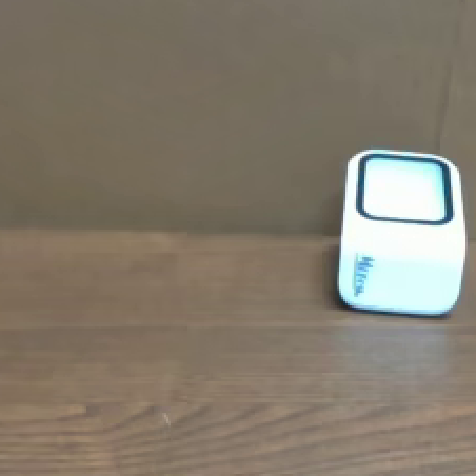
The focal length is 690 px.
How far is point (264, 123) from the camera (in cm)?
59.4
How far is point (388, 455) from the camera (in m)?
0.373
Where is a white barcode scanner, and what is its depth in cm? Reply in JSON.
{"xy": [403, 230], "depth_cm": 49.4}
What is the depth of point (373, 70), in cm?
57.7
